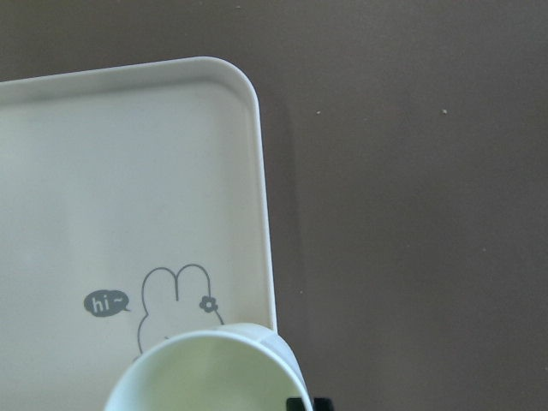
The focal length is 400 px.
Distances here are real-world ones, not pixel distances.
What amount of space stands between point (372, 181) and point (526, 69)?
108 mm

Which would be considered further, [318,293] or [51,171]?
[51,171]

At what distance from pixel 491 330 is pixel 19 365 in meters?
0.280

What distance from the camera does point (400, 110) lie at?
232mm

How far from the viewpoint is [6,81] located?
10.36 inches

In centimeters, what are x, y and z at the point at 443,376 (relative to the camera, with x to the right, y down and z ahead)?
(9.2, 9.5, 21.7)

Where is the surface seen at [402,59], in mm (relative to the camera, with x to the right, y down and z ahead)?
(76, -86, 234)

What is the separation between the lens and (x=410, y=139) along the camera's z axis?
0.230m

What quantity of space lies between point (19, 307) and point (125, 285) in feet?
0.233

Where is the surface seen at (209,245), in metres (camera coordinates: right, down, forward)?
(-0.039, 0.025, 0.237)

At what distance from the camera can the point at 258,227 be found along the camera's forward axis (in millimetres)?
234

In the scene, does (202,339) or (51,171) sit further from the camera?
(51,171)

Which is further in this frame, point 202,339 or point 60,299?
point 60,299

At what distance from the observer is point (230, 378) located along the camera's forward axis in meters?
0.205

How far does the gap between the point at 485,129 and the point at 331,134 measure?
0.087m

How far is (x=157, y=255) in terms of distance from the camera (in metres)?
0.240

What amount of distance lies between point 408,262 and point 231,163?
0.387 ft

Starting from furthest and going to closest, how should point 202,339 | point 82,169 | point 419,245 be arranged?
point 82,169
point 419,245
point 202,339

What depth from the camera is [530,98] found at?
0.735 ft

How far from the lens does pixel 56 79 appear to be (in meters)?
0.253

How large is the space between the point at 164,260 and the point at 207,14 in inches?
6.18

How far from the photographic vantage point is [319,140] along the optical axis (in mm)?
236

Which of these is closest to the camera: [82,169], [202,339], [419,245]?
[202,339]
